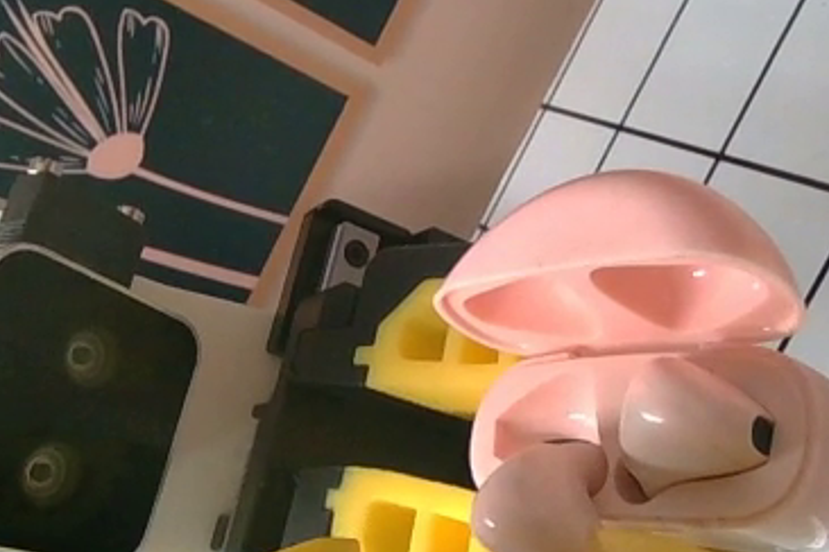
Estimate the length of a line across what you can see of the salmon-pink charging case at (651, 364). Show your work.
Real span ≈ 4.0 cm
Edges: (618, 173), (680, 529)
Span in the image = √((680 − 618)² + (529 − 173)²) = 361 px
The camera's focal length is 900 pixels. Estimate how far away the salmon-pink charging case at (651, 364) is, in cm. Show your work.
Distance = focal length × real span ÷ span in the image = 900 × 4.0 ÷ 361 = 10.0 cm
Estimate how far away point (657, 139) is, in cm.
53.3
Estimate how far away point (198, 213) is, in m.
0.670
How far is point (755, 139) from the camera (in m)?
0.463
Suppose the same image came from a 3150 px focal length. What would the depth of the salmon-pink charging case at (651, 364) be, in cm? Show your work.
Distance = focal length × real span ÷ span in the image = 3150 × 4.0 ÷ 361 = 34.9 cm
